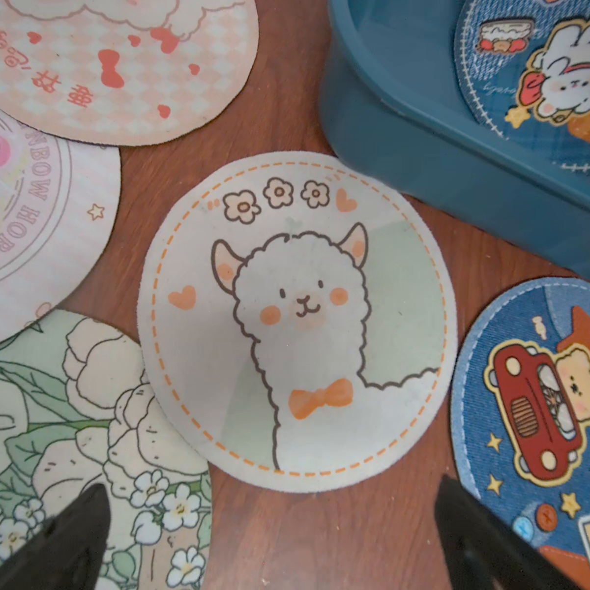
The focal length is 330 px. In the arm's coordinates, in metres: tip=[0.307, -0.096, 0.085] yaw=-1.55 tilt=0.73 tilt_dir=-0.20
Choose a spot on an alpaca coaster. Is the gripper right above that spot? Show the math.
Alpaca coaster: at (297, 312)
Where the gripper would land: (249, 448)
Error right in the image ≈ 0.025 m
Error up in the image ≈ 0.064 m
Image right, in the arm's axes = (cos(yaw), sin(yaw)) = (cos(-1.55), sin(-1.55)) = (0.021, -1.000)
Image up, in the arm's axes = (-sin(yaw), cos(yaw)) = (1.000, 0.021)
Move = error right · image right + error up · image up = 0.025 · (0.021, -1.000) + 0.064 · (1.000, 0.021) = (0.065, -0.024) m
Goal = tip + move = (0.307, -0.096) + (0.065, -0.024) = (0.372, -0.120) m
Length of the move = √(0.065² + (-0.024)²) = 0.069 m
Lined up (within 0.02 m)? 0.069 ≥ 0.02, so no
